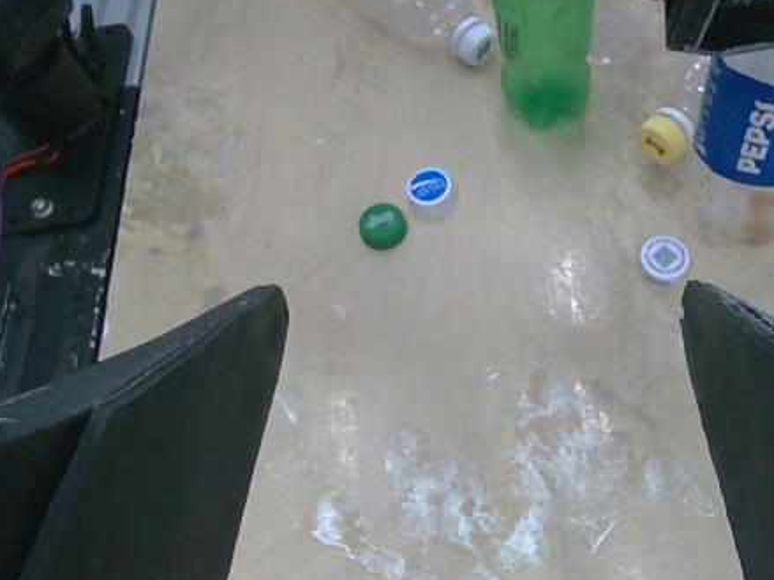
From the camera's viewpoint, should the green cap at (x=381, y=226) be moved right or left to close the sideways gap to the white cap at (x=667, y=256)? Answer: right
Which way would a fan aimed from the yellow cap at (x=667, y=136) at the blue cap at (x=429, y=189) push the air, right or left as seen by the camera? Answer: left
Which side of the grey-white cap at (x=473, y=43), left or right in the camera view, faces away from the yellow cap at (x=667, y=136)? Answer: left
Using clock directions with 12 straight ahead, is the green bottle at (x=543, y=22) nearer 3 o'clock or 9 o'clock for someone behind the camera facing the same way? Answer: 3 o'clock
From the camera's view, does putting your hand on the right side of the white cap at (x=667, y=256) and pushing move the white cap at (x=667, y=256) toward the blue cap at (x=429, y=189)? Answer: yes
If you index the photo as a matrix with rows counted from the top, does the yellow cap at (x=667, y=136) sit in an earlier row than the grey-white cap at (x=473, y=43)? Answer: no
